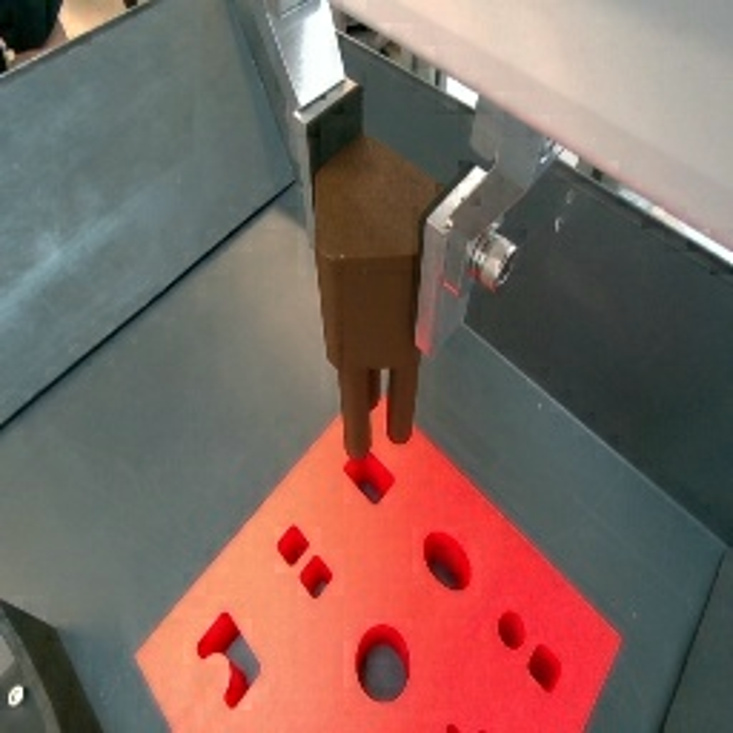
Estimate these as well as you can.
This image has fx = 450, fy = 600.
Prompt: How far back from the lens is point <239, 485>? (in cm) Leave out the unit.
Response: 39.7

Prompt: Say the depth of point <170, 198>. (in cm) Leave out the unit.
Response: 48.9

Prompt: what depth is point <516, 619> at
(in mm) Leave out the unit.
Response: 301

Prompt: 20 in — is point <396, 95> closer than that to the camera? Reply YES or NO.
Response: YES.

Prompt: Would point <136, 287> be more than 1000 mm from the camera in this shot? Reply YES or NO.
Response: NO.

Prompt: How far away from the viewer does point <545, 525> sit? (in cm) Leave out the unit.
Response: 37.5

